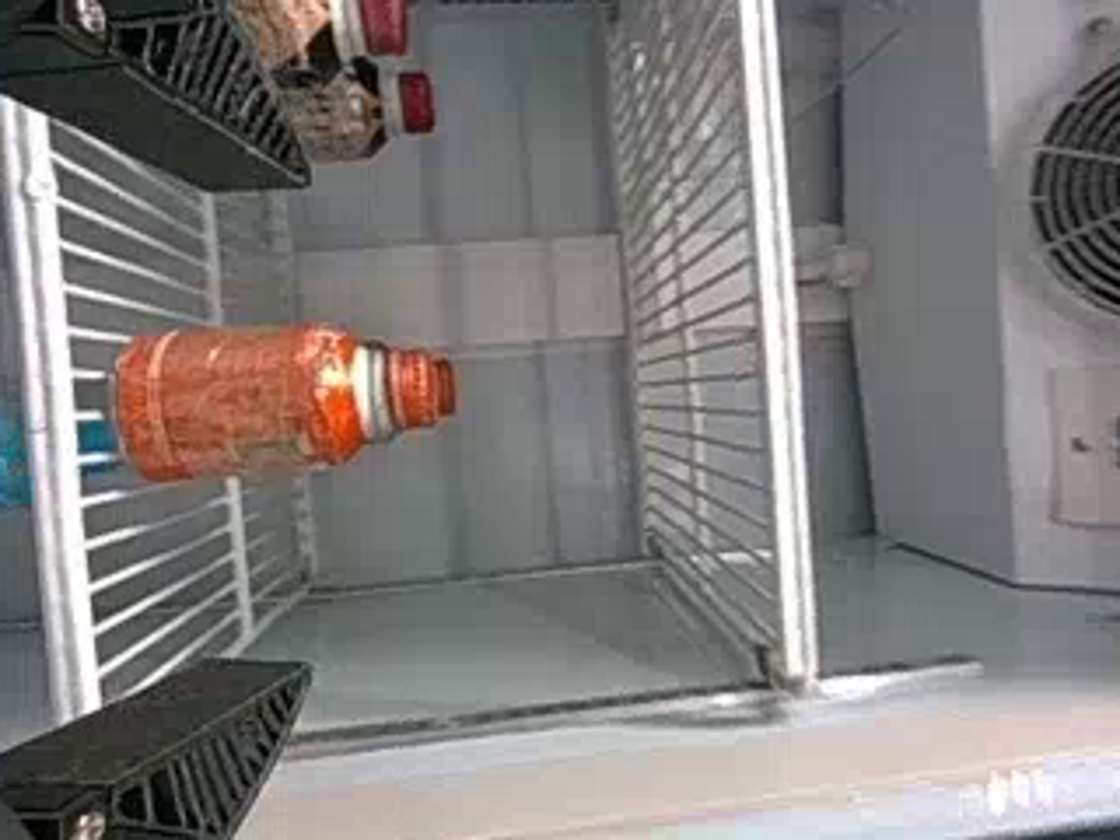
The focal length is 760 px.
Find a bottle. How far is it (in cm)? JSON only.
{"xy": [250, 400], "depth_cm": 31.7}
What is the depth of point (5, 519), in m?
0.61
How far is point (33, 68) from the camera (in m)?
0.12
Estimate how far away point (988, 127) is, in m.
0.46
